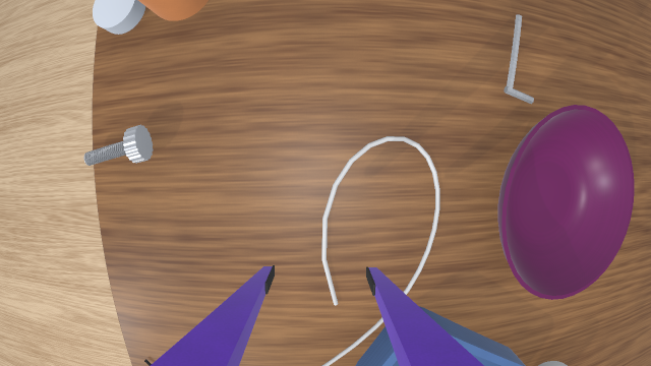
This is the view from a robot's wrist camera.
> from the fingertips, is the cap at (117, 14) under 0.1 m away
No.
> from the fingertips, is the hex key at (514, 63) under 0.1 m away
No.
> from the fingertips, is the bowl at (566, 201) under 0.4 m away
Yes.
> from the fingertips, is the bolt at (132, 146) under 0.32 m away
Yes.
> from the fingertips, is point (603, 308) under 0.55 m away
Yes.
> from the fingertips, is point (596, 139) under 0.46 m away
Yes.
